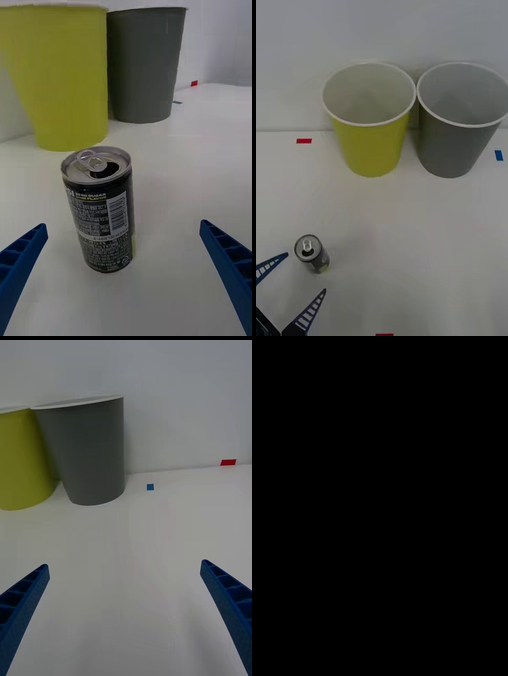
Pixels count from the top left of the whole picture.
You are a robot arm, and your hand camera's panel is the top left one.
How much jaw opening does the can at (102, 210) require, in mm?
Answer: about 48 mm
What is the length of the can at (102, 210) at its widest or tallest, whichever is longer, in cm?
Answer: about 11.0 cm
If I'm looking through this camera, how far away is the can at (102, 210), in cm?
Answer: about 14.4 cm
